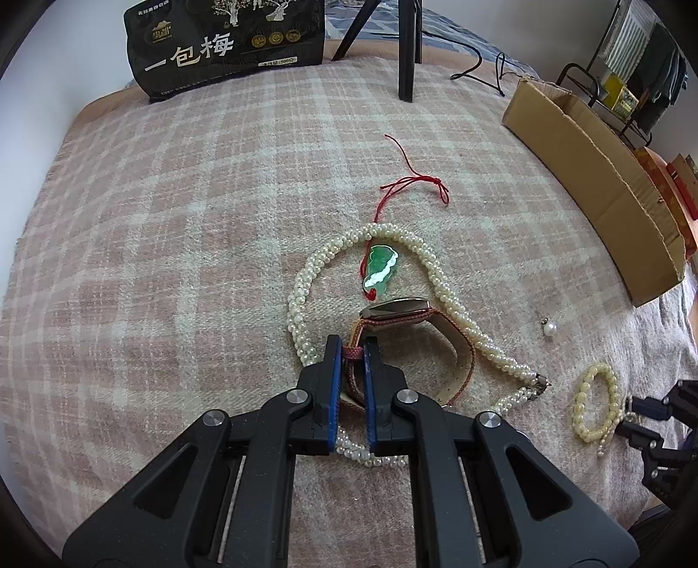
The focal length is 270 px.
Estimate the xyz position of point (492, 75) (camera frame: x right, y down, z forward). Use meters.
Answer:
(0.236, -0.333, 0.306)

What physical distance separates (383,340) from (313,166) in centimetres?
12.0

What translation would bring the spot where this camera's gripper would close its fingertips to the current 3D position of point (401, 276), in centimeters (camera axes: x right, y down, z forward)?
(2.8, -3.4, 1.1)

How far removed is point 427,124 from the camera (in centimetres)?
20.5

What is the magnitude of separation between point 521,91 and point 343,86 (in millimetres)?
184

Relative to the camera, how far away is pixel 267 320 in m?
0.126

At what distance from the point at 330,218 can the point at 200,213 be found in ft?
0.272

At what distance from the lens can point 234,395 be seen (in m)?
0.109

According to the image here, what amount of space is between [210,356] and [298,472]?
0.226 feet

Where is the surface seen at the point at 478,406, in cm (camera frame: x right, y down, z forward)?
(6.6, 6.7, 11.5)

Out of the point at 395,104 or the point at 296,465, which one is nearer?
the point at 296,465

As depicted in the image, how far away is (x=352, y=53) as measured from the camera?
0.275m

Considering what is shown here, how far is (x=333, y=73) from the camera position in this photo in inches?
9.45

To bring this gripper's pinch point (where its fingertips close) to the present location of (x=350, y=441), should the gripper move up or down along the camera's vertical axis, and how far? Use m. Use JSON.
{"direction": "down", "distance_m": 0.038}

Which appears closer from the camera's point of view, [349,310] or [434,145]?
[349,310]

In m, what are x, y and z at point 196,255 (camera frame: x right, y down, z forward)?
(-0.088, -0.012, 0.136)

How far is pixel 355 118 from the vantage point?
0.655 feet

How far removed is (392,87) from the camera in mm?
234

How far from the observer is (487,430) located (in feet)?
0.193

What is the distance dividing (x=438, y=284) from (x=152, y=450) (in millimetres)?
179

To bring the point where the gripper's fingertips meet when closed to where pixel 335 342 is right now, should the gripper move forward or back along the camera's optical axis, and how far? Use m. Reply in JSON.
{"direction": "back", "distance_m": 0.022}

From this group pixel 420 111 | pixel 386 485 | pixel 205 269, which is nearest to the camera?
pixel 386 485

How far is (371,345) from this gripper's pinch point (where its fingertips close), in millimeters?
26

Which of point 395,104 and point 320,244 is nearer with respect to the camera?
point 320,244

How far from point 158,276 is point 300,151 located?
126 mm

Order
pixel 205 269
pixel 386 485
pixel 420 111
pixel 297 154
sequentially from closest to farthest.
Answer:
pixel 386 485
pixel 205 269
pixel 297 154
pixel 420 111

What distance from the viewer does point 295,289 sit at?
0.424 ft
